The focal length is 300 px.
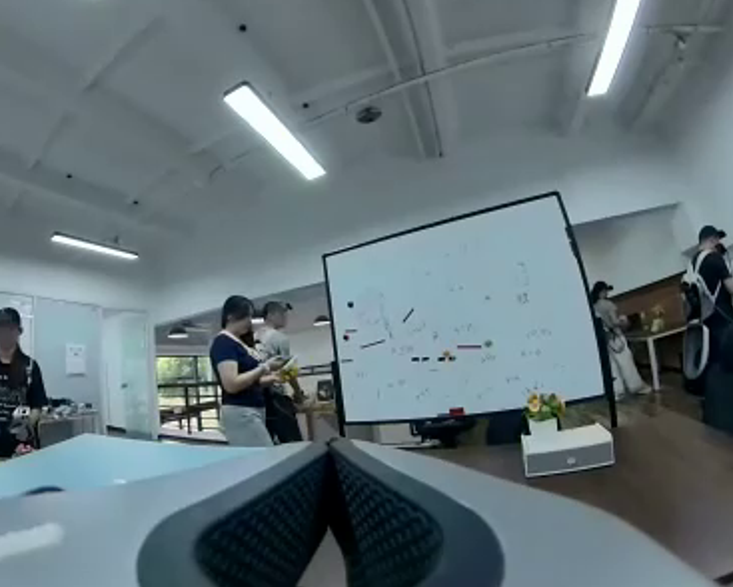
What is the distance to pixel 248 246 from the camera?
4537mm

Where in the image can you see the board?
[90,458]

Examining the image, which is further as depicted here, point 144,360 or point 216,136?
point 144,360

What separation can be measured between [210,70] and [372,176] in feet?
8.01

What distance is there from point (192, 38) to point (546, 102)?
3928 mm

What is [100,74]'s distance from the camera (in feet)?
6.11

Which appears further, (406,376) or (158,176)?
(158,176)

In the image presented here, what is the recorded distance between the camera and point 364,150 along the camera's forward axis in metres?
3.91

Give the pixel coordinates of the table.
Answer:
(692,488)

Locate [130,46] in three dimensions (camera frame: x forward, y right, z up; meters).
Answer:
(1.745, -2.014, 2.240)

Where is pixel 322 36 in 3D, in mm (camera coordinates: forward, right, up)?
(2211, -329, 2303)

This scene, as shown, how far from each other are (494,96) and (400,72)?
1.25 meters

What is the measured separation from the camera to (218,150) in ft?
11.20

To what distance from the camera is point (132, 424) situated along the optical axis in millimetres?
4410

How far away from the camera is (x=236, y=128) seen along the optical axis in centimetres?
309.7

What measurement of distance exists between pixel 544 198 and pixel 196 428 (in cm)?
576.3

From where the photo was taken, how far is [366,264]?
1.58 meters

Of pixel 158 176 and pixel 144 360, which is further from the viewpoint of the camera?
pixel 144 360

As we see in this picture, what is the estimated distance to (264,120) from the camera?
6.535 ft
